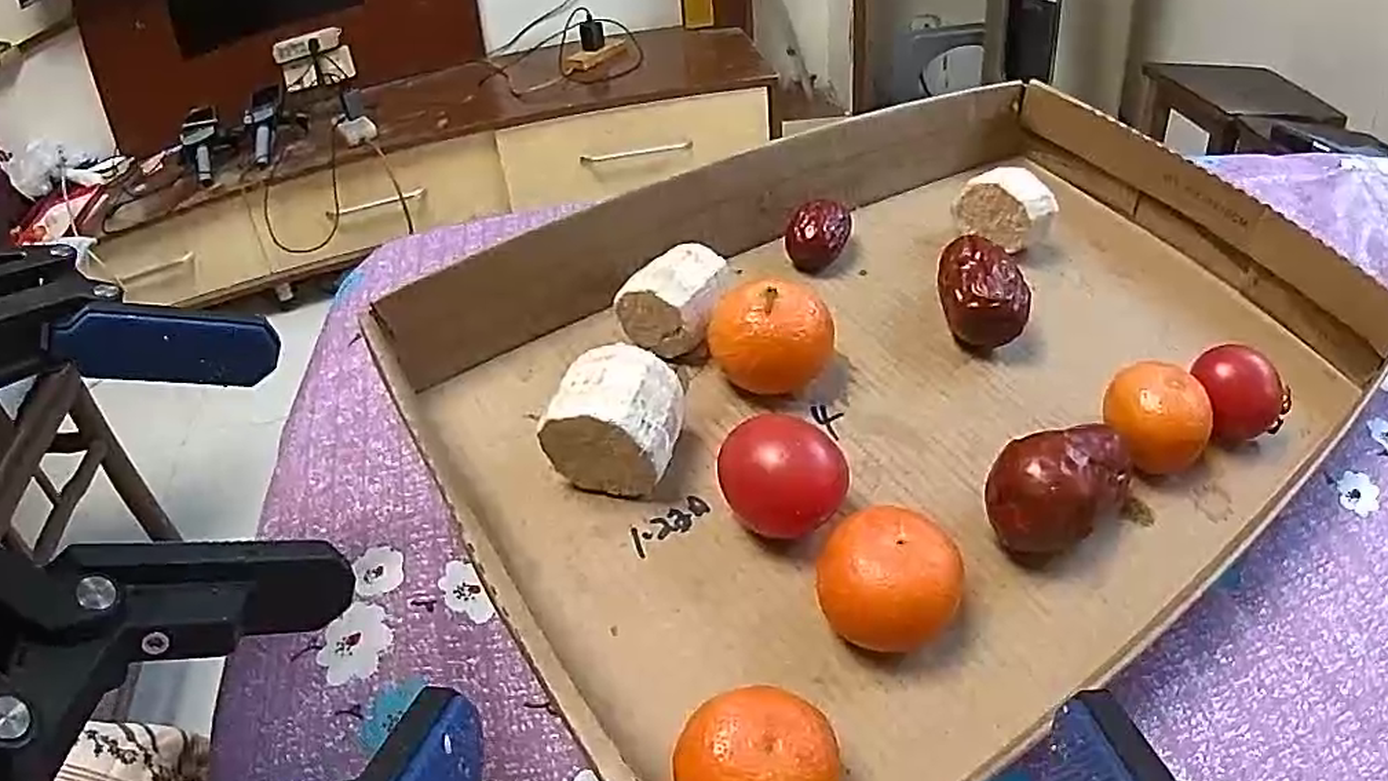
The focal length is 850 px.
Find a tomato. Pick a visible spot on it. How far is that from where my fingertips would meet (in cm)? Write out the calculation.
Where the fingertips would meet: at (768, 703), depth: about 12.9 cm
Tomato: at (780, 475), depth: about 20.1 cm
Forward = object depth - fingertip depth = 20.1 - 12.9 = 7.2 cm
Right of the fingertips: about 0.3 cm
Down from the fingertips: about -3.5 cm
Distance = sqrt(forward^2 + right^2 + down^2) = sqrt(7.2^2 + 0.3^2 + (-3.5)^2) = 8.0 cm
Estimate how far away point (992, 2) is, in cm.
174.1
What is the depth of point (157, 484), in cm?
128.4
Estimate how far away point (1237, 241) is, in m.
0.289
